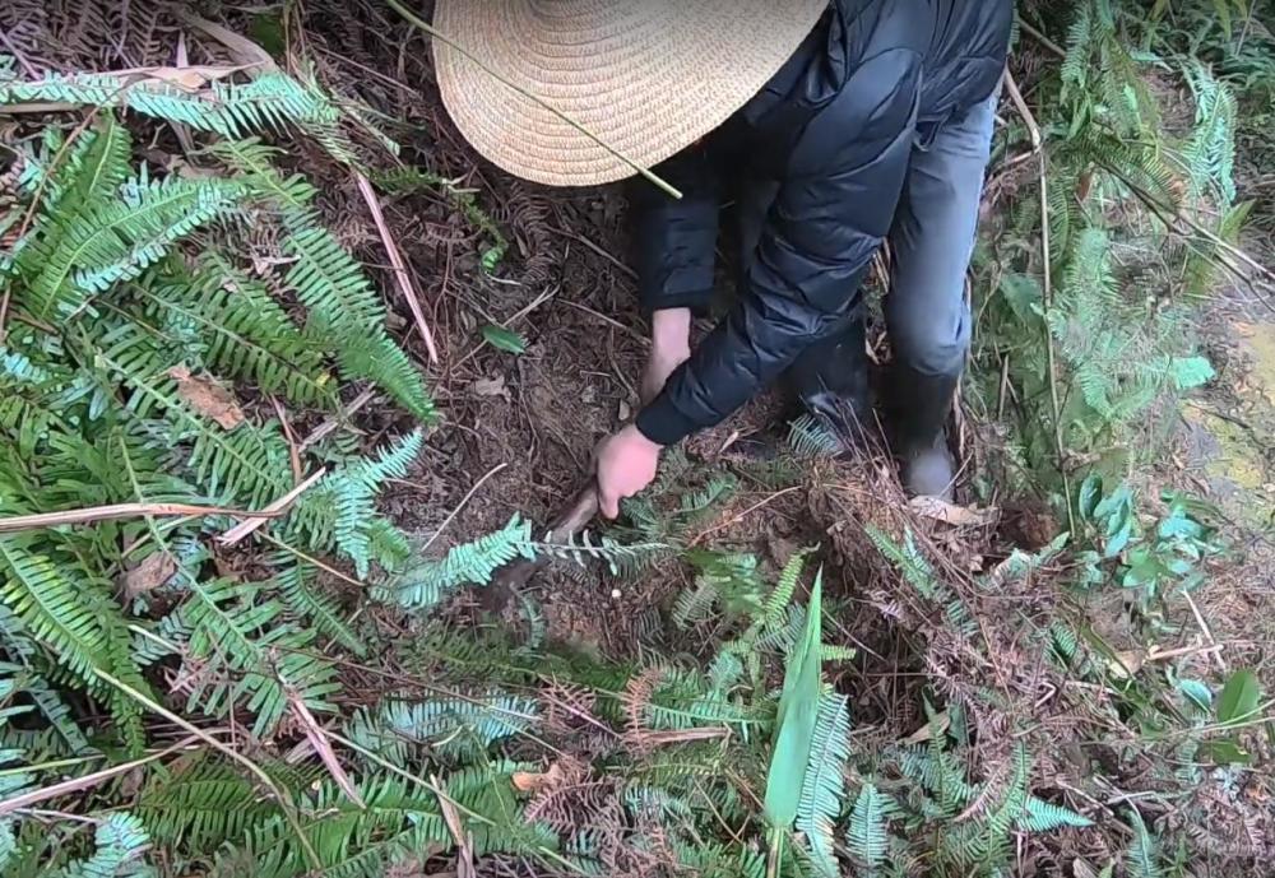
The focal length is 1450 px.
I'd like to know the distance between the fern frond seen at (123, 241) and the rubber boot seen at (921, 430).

Approx. 1.27 meters.

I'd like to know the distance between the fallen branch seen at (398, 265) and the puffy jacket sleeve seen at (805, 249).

Approx. 0.49 meters.

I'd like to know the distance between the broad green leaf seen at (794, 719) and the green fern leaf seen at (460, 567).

Approx. 0.42 meters.

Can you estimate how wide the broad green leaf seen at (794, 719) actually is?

Approx. 0.04 meters.

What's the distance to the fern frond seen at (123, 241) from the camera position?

Approx. 1.50 meters.

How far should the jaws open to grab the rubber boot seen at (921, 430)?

Approx. 0.09 meters.

